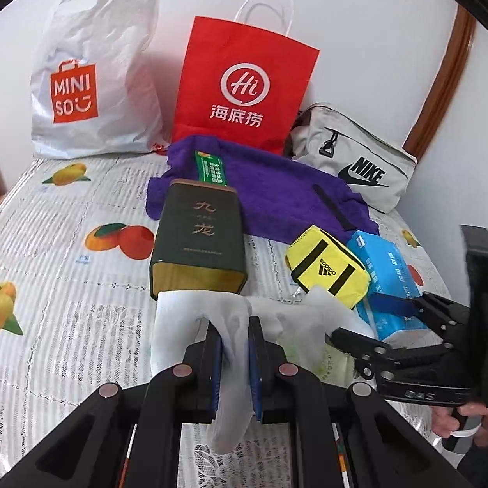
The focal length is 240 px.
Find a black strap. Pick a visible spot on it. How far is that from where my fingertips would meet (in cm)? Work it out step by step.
Where the fingertips would meet: at (232, 325), depth ≈ 13.1 cm
Black strap: at (318, 250), depth ≈ 27.0 cm
Ahead = object depth - fingertip depth = 27.0 - 13.1 = 13.9 cm
Right of the fingertips ≈ 10.1 cm
Down from the fingertips ≈ -5.0 cm
Distance = √(ahead² + right² + down²) = √(13.9² + 10.1² + (-5.0)²) = 17.9 cm
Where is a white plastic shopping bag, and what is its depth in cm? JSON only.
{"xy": [95, 102], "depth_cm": 24.4}
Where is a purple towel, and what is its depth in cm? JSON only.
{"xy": [283, 193], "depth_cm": 40.1}
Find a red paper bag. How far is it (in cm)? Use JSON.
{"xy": [244, 77], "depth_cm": 32.0}
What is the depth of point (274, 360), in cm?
8.5
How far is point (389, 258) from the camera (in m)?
0.272
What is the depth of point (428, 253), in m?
0.566
